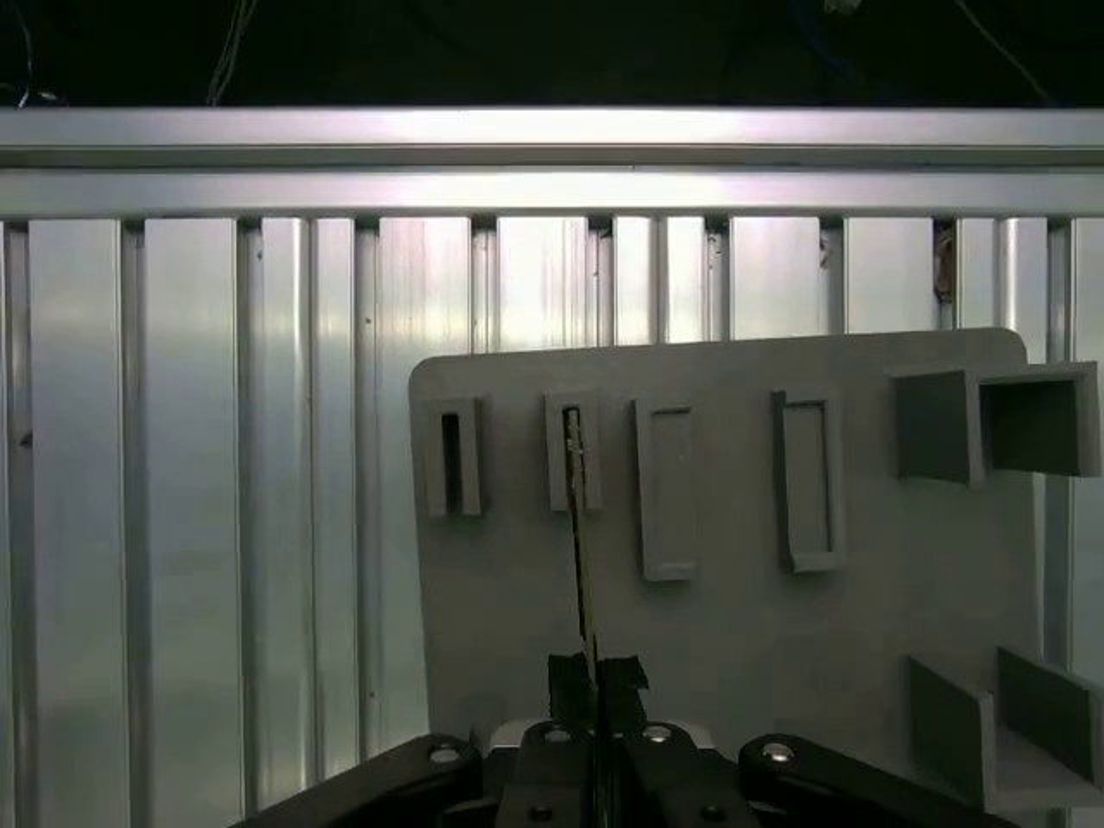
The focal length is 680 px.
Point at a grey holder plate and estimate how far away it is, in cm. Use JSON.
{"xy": [815, 590], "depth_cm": 22.6}
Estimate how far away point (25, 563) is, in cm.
23.2
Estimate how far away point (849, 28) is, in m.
1.060
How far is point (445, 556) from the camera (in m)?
0.226
